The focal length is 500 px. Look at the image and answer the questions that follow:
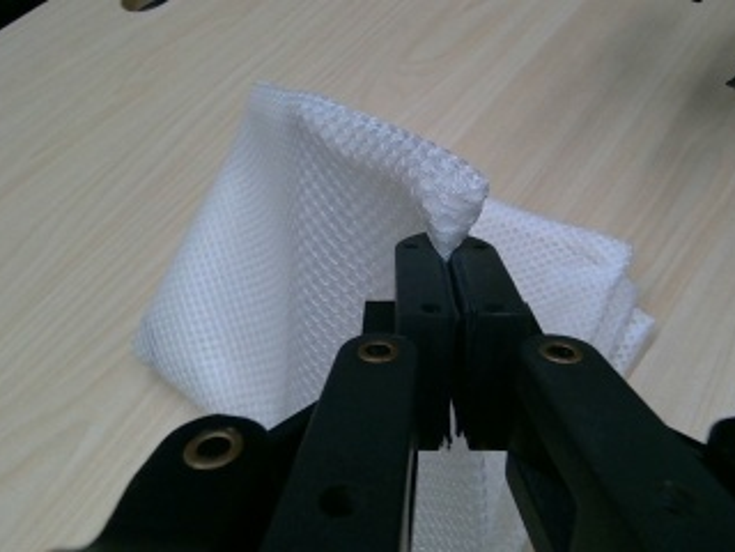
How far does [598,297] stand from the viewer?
0.214 m

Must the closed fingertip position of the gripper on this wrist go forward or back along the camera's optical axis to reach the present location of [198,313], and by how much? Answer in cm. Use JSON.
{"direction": "forward", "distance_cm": 11.7}

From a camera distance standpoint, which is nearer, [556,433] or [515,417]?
[556,433]

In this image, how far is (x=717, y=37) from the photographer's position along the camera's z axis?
12.22 inches

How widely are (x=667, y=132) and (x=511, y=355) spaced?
267 mm

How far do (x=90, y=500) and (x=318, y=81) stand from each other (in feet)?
0.911

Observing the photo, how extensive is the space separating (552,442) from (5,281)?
0.336 meters

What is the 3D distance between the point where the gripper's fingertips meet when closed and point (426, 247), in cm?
1.1

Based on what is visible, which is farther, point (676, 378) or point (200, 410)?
point (200, 410)

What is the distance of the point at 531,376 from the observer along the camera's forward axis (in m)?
0.070

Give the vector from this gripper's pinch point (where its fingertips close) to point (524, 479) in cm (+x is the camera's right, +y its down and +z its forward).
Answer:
(0.6, 2.9, -3.5)

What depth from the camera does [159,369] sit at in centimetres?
24.5

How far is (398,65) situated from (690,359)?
258 millimetres

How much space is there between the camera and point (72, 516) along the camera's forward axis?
0.749 ft

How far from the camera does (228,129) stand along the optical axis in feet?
1.116

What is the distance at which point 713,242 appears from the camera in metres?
0.239

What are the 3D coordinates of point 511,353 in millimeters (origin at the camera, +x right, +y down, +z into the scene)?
(24, 13, 82)

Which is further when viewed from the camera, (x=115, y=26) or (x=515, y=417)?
(x=115, y=26)

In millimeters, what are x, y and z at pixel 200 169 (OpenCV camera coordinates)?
(-105, -68, 325)

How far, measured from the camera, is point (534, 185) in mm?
275

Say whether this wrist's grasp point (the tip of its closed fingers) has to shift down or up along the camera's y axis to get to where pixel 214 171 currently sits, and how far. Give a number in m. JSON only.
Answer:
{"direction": "up", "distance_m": 0.068}

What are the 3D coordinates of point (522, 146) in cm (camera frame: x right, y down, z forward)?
(9.3, -7.7, 29.1)

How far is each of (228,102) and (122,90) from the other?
0.292 ft

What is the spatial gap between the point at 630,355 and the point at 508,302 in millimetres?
163

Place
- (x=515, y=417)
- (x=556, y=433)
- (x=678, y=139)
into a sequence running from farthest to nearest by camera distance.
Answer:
(x=678, y=139) > (x=515, y=417) > (x=556, y=433)

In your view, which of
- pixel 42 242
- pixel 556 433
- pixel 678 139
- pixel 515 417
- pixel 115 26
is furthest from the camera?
pixel 115 26

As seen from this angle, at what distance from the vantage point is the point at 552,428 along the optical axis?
0.207 feet
